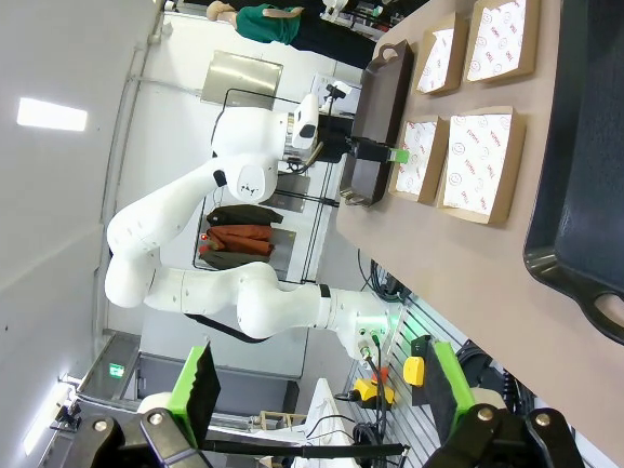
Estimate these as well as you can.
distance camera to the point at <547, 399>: 31 cm.
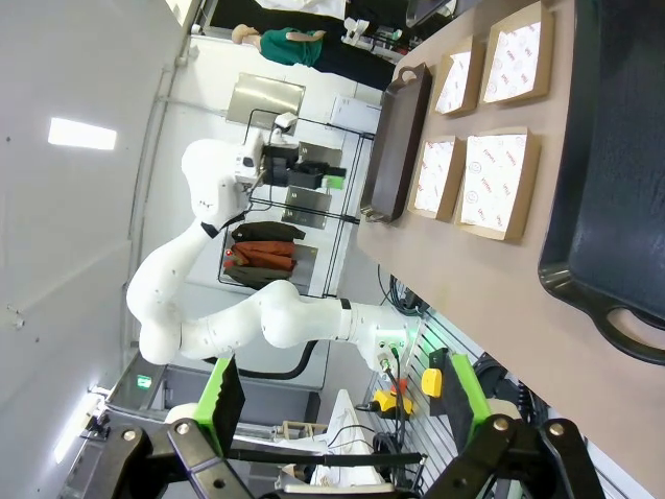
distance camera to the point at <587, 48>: 31 cm.
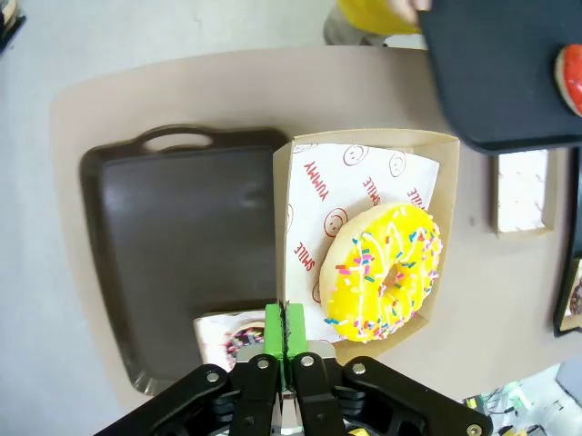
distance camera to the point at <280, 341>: 12 cm.
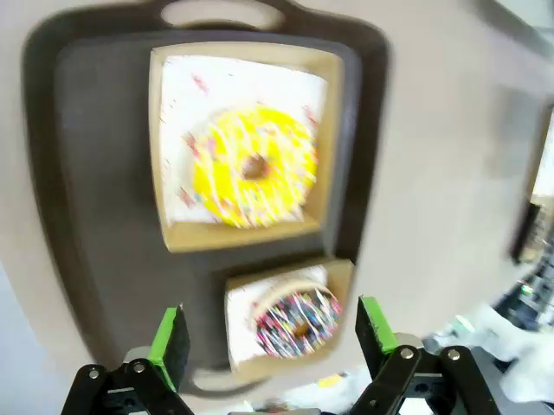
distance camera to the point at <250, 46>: 21 cm.
